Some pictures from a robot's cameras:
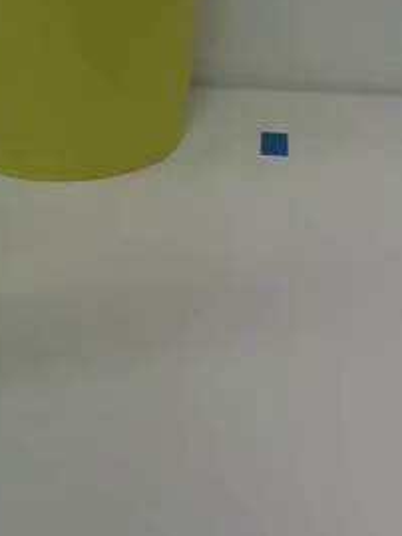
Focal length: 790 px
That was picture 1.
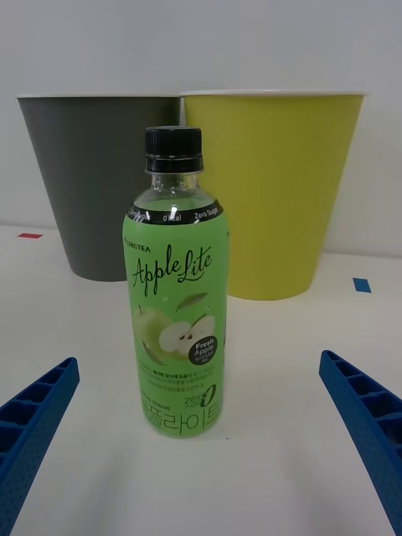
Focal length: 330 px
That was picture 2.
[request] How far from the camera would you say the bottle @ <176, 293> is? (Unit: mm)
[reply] About 179 millimetres
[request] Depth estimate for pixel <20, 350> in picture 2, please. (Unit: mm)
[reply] About 324 millimetres
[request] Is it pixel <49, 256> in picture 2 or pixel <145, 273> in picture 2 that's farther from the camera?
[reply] Pixel <49, 256> in picture 2
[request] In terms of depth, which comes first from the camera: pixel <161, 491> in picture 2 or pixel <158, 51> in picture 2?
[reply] Pixel <161, 491> in picture 2
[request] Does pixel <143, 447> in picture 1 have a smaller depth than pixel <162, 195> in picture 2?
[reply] No
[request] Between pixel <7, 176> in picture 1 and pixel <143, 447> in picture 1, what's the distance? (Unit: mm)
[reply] About 250 millimetres
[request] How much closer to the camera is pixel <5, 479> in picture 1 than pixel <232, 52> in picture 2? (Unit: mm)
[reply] 159 millimetres
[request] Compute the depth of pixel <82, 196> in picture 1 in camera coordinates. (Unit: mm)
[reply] About 479 millimetres
